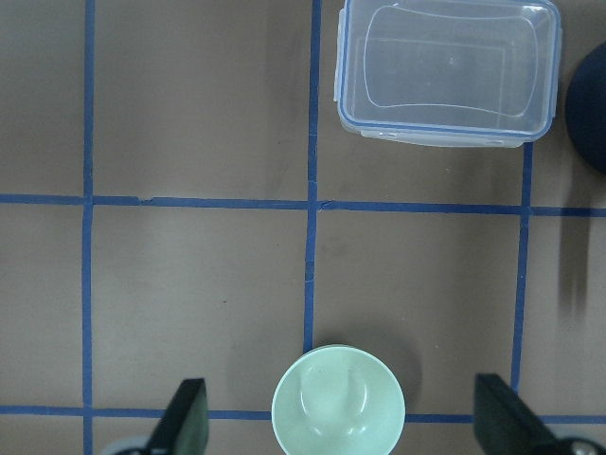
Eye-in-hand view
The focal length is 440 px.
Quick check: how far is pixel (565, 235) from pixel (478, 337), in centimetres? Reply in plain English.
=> The actual distance between pixel (565, 235) and pixel (478, 337) is close to 14.9 cm.
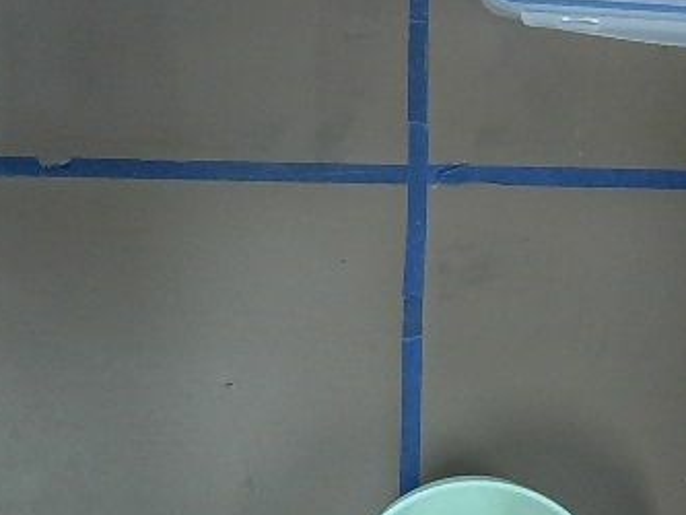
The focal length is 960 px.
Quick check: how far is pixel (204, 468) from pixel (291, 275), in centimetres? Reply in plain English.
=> The actual distance between pixel (204, 468) and pixel (291, 275) is close to 10.9 cm.
